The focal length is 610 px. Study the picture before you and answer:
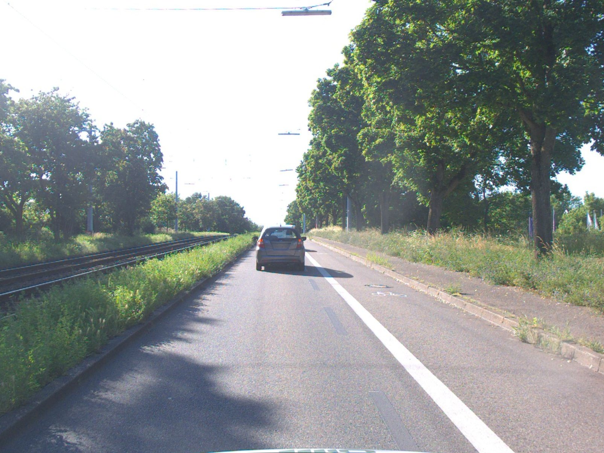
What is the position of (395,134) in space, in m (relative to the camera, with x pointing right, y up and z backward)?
(4.12, 3.89, -26.99)

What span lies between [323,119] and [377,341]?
31519mm

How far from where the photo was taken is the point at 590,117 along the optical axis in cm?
1630

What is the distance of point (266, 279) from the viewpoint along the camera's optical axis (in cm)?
1686

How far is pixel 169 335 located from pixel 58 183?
4775 centimetres

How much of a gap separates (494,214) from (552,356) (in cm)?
3606

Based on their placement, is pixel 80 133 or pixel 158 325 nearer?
pixel 158 325

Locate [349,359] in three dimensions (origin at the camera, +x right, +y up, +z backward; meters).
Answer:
(0.55, -1.46, -7.04)

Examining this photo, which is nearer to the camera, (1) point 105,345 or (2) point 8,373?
(2) point 8,373

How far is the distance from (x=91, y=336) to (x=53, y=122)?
4592 cm

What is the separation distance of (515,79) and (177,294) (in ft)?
32.3

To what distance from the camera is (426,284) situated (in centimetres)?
1543

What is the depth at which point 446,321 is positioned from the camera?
10.1 meters

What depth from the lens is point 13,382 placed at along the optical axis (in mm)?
4567

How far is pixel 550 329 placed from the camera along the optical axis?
851cm

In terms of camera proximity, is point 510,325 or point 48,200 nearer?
point 510,325

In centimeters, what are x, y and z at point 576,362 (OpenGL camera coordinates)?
(322, -153, -720)

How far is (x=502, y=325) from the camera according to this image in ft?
32.4

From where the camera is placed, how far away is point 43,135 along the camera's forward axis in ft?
156

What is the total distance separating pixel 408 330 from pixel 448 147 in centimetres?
1702

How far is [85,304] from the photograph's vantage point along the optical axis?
7.56 meters

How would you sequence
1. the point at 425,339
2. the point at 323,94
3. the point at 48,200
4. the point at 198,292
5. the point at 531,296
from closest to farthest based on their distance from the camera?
the point at 425,339, the point at 531,296, the point at 198,292, the point at 323,94, the point at 48,200

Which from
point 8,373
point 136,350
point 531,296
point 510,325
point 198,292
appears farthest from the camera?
point 198,292
